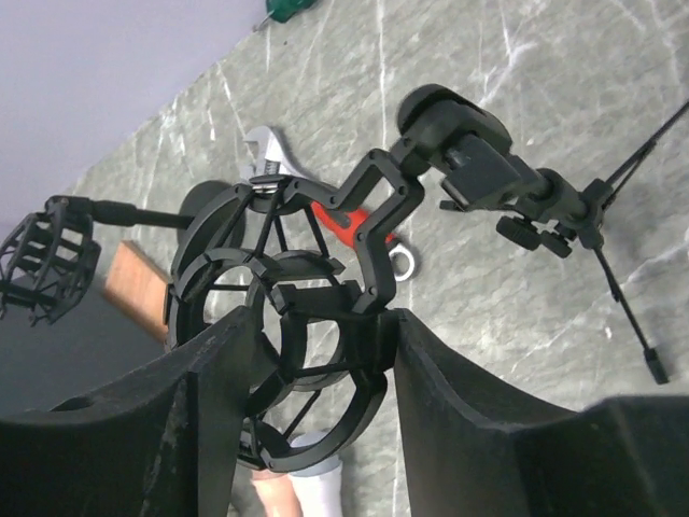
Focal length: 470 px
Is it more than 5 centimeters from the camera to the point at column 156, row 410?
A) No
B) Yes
B
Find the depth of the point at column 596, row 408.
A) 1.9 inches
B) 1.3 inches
B
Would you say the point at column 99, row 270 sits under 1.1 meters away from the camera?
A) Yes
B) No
A
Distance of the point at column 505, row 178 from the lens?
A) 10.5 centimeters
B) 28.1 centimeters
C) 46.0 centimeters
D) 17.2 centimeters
D
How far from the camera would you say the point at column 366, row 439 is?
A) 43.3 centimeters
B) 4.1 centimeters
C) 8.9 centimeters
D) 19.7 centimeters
A
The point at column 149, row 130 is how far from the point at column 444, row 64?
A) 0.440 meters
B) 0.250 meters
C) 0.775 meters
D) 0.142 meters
A
